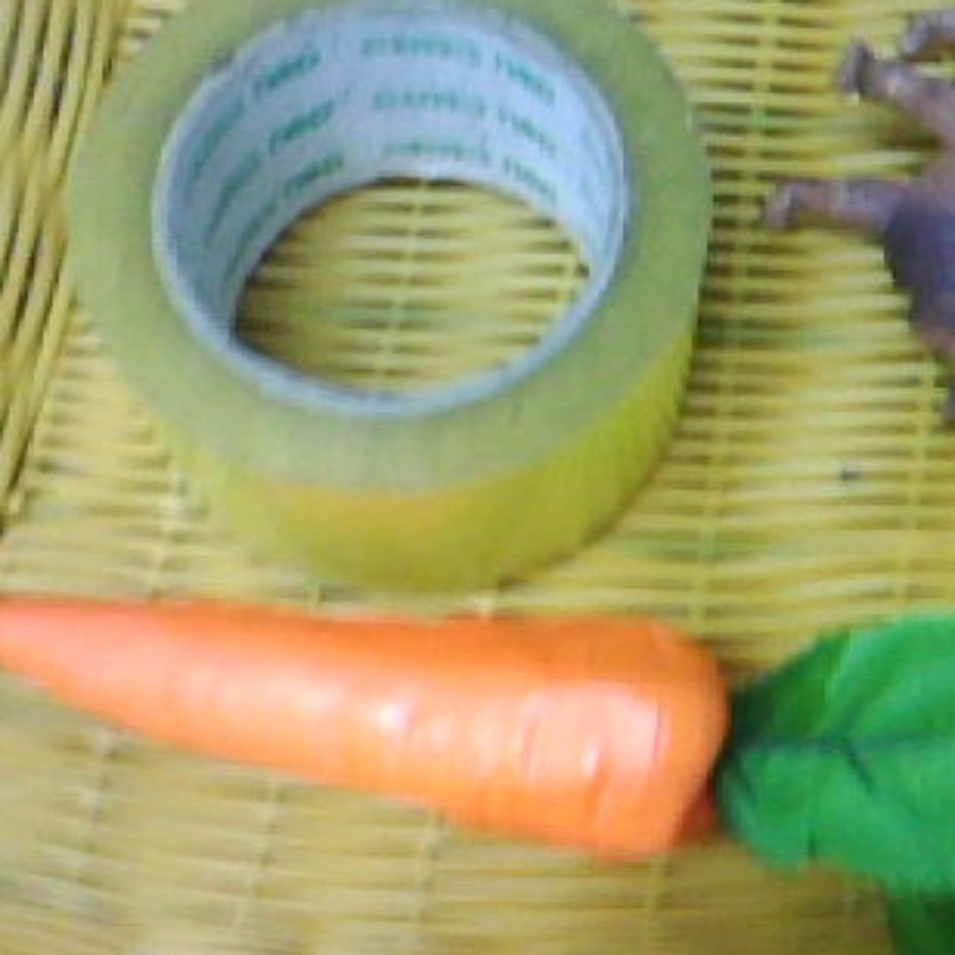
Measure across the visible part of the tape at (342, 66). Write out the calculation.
True size ~ 10.9 cm
Opposite edges: (156, 416), (679, 89)
Size in the image = sqrt((679 - 156)**2 + (416 - 89)**2) = 617 px
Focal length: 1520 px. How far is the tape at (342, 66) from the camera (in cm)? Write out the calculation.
Distance = focal length * true size / size in the image = 1520 * 10.9 / 617 = 26.9 cm
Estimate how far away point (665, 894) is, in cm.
27.5
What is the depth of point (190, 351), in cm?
25.8
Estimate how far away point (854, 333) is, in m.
0.314
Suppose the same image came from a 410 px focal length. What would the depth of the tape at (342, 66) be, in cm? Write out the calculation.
Distance = focal length * true size / size in the image = 410 * 10.9 / 617 = 7.2 cm
